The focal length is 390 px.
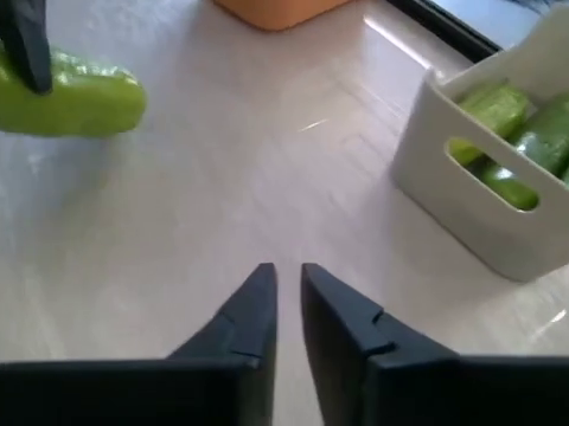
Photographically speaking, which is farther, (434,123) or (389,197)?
(389,197)

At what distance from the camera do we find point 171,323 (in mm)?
207

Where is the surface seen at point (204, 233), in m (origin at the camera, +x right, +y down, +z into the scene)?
(-0.051, 0.013, 0.242)

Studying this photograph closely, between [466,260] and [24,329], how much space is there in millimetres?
267

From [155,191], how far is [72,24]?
0.735 feet

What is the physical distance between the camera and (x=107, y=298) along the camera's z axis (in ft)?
0.686

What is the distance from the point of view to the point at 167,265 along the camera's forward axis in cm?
22.6

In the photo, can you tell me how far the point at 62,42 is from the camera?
0.334 meters

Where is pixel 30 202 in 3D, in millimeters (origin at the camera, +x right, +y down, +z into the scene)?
(-164, -7, 235)

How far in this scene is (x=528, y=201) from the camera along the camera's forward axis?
0.783 ft

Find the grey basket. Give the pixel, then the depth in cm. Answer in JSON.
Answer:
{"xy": [499, 225], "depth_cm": 23.0}

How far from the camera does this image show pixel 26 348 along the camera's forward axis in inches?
7.39

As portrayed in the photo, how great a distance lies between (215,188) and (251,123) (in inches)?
2.83

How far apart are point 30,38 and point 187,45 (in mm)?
196

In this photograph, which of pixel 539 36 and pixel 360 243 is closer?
pixel 360 243

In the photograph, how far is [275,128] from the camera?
30.6 cm

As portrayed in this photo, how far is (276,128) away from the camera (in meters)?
0.307
